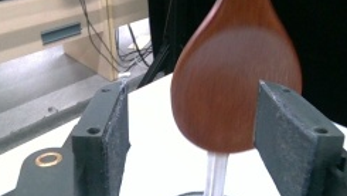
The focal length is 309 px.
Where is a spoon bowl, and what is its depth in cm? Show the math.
Position in the image: (234, 81)
Opposite edges: (203, 20), (297, 60)
Apparent size = √((297 - 203)² + (60 - 20)²) = 102 px
True size ≈ 5.6 cm
Depth = focal length · true size / apparent size = 309 · 5.6 / 102 = 17.0 cm
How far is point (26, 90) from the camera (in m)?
1.70
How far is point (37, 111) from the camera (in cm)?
153.0
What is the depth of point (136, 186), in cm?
42.9
